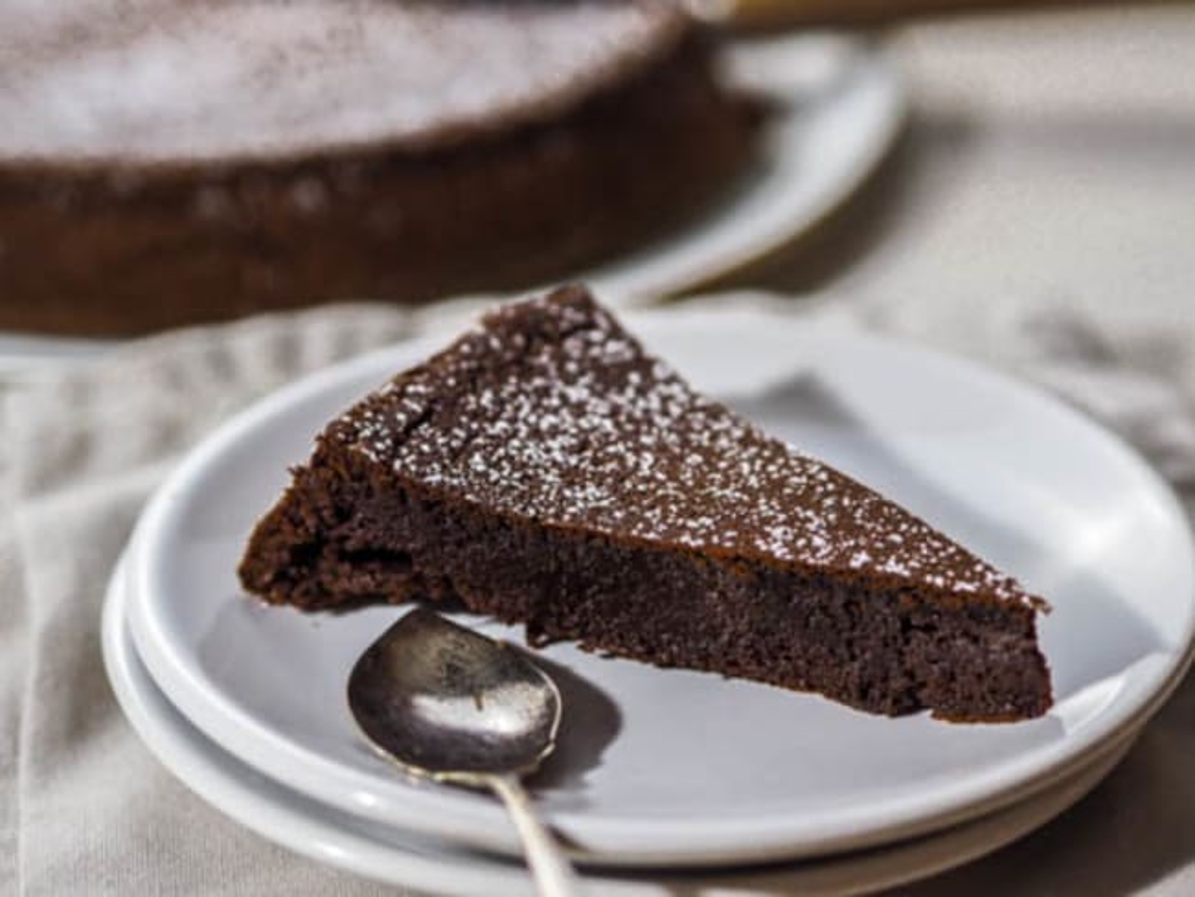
Operator: Guess how far the white ceramic plate near <787, 170> is from the lens. Report lengths in centimeters.
Robot: 64.1 centimeters
